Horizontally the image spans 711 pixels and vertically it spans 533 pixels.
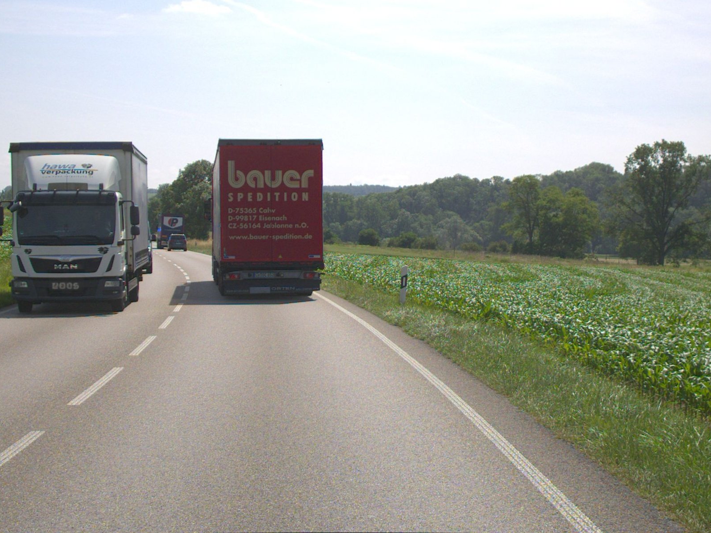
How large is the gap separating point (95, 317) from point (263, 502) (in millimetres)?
20715

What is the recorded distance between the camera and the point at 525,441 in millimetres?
11537

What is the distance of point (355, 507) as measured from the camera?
8662 millimetres

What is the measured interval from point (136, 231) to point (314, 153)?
20.3 feet

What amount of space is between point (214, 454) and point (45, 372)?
7175 mm

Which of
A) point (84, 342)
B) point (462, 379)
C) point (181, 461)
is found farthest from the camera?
point (84, 342)

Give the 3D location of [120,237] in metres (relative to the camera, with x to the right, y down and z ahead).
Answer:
(-4.93, -0.60, 31.83)

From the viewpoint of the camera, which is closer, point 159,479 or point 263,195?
point 159,479

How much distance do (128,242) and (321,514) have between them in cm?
2380

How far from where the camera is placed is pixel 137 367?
704 inches

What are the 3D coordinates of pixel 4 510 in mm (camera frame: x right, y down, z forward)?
(-1965, 1359, 8506)

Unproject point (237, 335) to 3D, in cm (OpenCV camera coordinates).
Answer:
(-182, 106, 2355)

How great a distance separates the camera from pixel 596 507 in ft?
28.7

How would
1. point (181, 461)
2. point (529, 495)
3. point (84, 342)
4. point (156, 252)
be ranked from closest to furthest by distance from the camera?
point (529, 495)
point (181, 461)
point (84, 342)
point (156, 252)

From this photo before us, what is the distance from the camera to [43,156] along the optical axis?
33.4m

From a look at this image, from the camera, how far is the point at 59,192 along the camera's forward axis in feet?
106

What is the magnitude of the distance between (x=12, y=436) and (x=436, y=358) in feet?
28.0

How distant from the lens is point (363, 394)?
14.9 metres

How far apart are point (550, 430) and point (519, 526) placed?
416 centimetres

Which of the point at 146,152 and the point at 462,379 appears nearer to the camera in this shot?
the point at 462,379

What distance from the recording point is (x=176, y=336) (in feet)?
76.9

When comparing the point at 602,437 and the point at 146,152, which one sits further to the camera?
the point at 146,152

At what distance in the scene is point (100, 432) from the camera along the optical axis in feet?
39.3
